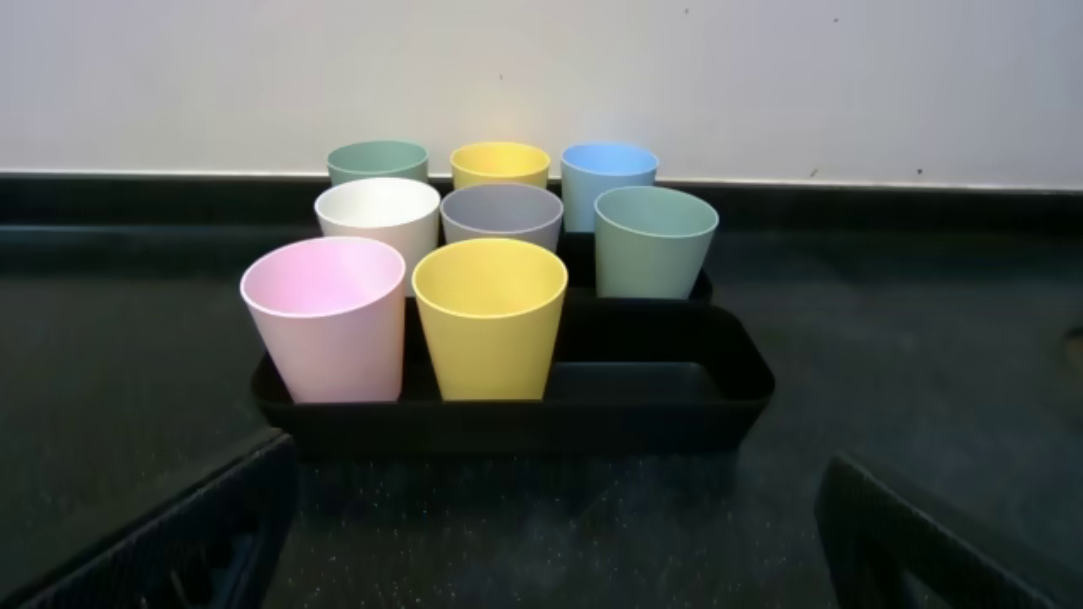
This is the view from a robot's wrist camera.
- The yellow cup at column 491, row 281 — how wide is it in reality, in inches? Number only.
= 2.4
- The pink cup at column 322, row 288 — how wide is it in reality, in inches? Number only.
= 2.5
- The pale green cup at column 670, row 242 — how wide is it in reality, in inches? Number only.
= 2.6
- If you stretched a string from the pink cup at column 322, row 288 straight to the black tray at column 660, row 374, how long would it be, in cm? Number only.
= 20.2
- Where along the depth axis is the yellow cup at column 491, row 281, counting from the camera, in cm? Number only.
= 29.6
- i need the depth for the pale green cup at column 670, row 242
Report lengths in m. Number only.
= 0.306
